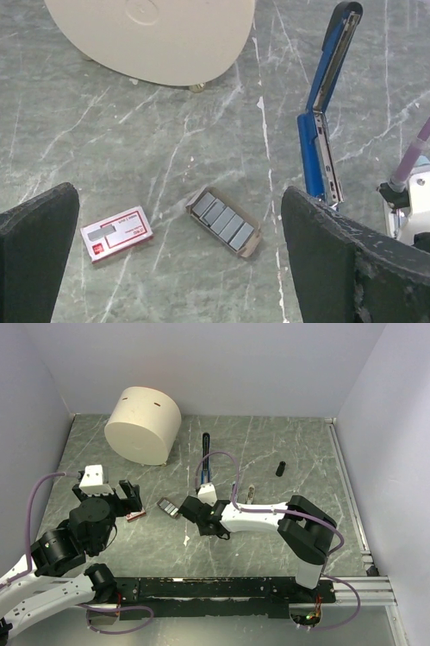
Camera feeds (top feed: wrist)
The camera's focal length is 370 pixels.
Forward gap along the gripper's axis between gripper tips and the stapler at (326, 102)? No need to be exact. About 28 centimeters.
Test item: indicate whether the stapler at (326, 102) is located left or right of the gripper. Right.
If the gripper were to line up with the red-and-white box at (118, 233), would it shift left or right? Left.
